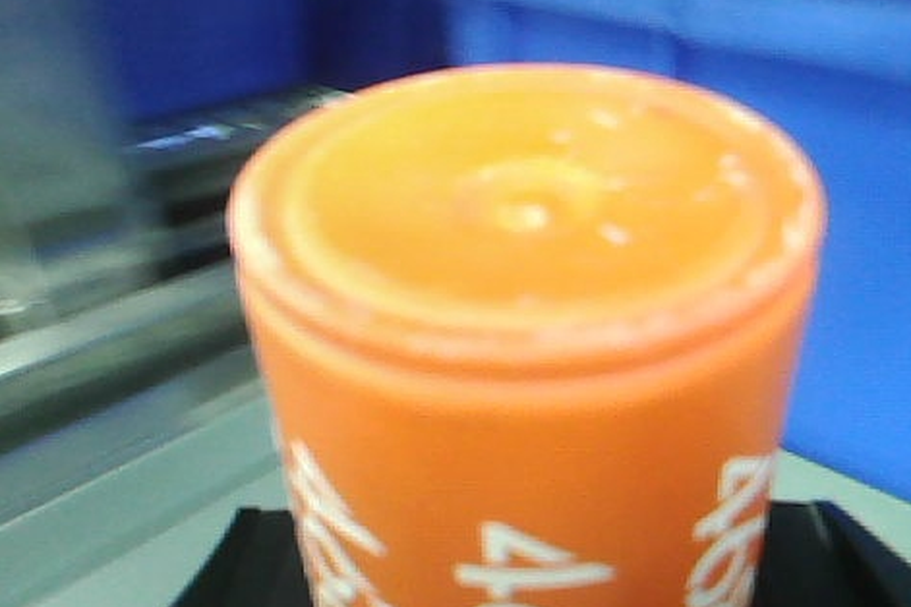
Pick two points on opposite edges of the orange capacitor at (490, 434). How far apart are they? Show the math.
Actual span ≈ 3.9 cm
Edge pixels: (279, 434), (778, 434)
Apparent span = 778 − 279 = 499 px
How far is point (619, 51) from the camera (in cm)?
30.6
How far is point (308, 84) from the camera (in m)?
0.67
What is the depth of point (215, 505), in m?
0.32
